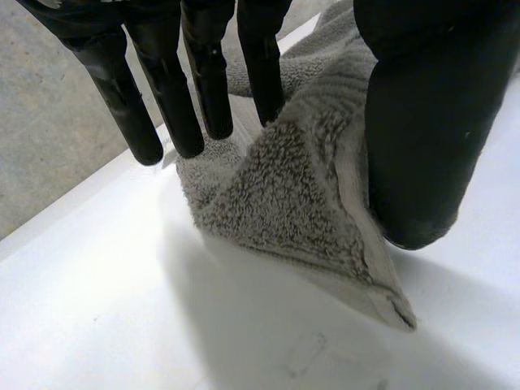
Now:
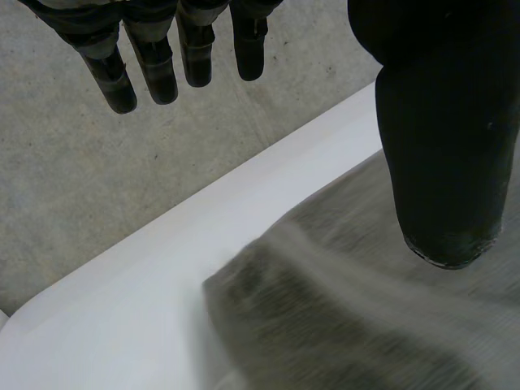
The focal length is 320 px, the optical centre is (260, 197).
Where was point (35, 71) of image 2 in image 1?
out of view
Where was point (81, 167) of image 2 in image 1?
[22, 105]
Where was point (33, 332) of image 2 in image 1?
out of view
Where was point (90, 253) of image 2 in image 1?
[47, 199]
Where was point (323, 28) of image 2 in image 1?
out of view
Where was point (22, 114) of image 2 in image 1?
out of view
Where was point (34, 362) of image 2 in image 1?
out of view
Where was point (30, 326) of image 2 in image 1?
out of view
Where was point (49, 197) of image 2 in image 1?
out of view
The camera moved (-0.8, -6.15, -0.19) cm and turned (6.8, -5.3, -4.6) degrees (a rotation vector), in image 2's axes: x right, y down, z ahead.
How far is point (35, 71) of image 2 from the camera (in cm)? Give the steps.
In image 1: out of view, so can't triangulate
Depth ≈ 50.5 cm
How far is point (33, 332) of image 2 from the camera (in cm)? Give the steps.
In image 1: out of view, so can't triangulate
Depth ≈ 41.7 cm
